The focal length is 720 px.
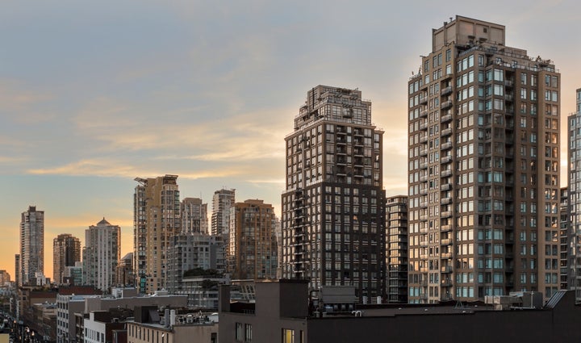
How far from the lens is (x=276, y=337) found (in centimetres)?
6831

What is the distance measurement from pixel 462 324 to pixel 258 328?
2001cm

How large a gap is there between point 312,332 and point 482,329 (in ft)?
60.8

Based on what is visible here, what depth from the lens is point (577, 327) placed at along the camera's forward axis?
244ft

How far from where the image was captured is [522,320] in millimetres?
73062

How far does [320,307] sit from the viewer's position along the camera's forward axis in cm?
7956

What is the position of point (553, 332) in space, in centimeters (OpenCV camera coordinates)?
(2689, 1644, 7381)

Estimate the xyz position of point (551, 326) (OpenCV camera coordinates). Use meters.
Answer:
(26.70, 15.85, 73.75)

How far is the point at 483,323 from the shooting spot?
7094cm

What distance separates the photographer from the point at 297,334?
214ft

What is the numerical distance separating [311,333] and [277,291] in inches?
250

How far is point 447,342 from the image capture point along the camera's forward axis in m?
68.9

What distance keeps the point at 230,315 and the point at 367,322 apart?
19532mm

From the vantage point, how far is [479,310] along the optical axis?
7788cm

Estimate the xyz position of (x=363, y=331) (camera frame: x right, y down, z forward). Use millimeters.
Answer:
(6589, 14416, 65062)

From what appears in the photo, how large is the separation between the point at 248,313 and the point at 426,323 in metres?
19.7

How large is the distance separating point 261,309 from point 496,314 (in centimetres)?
2338

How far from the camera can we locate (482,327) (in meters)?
70.8
